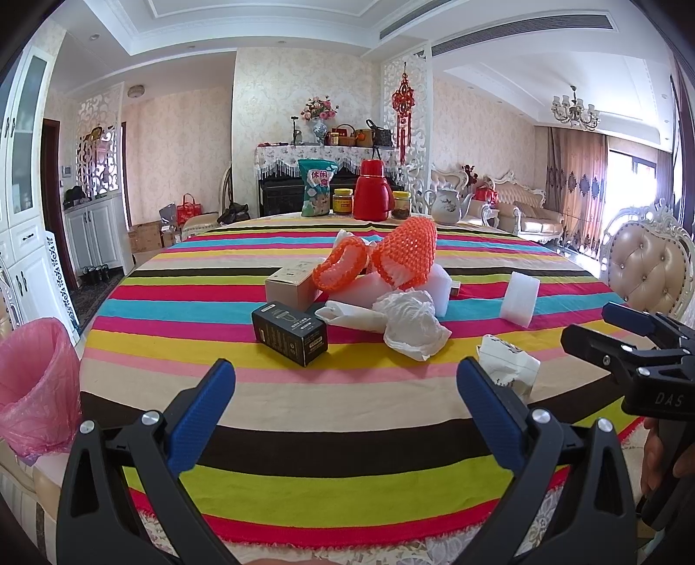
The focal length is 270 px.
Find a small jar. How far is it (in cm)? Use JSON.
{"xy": [341, 195], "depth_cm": 103.6}
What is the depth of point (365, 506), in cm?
13.5
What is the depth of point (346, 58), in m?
2.381
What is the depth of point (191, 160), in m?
3.224
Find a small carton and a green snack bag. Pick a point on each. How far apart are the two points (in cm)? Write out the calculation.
Small carton: pixel (295, 334), depth ~ 25.8 cm
Green snack bag: pixel (317, 171), depth ~ 97.3 cm
Gap in the image plane ~ 49.6 cm
Depth gap = 97.3 - 25.8 = 71.5 cm
Total distance = sqrt(gap in the image plane**2 + depth gap**2) = sqrt(49.6**2 + 71.5**2) = 87.0 cm
